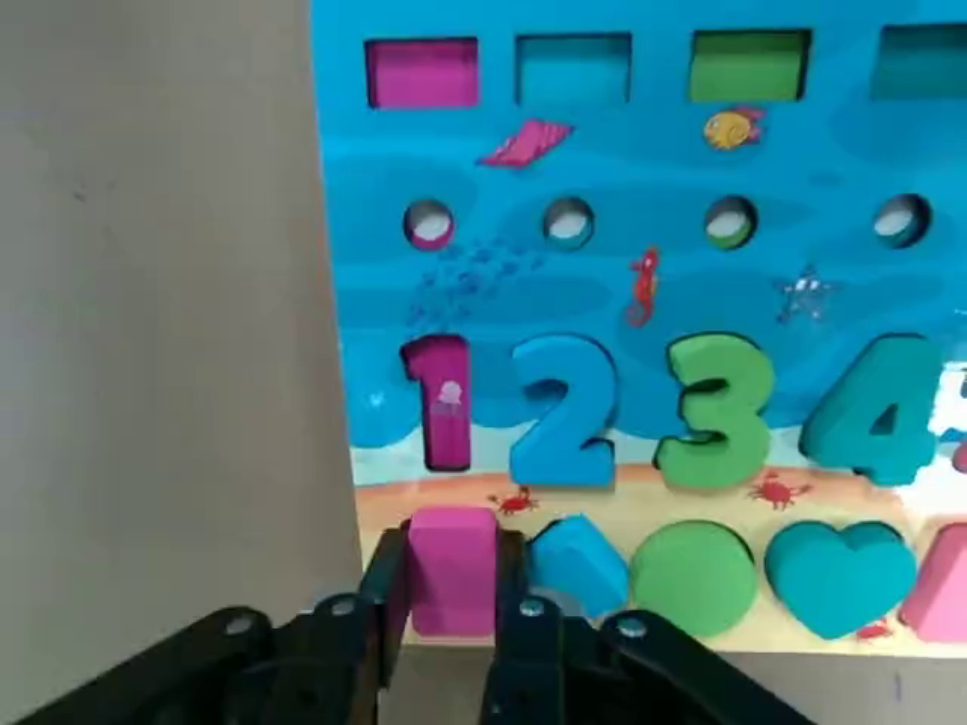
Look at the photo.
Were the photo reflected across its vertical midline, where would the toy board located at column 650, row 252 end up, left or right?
left
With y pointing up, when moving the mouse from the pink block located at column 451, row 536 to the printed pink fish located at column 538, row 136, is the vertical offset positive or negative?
positive
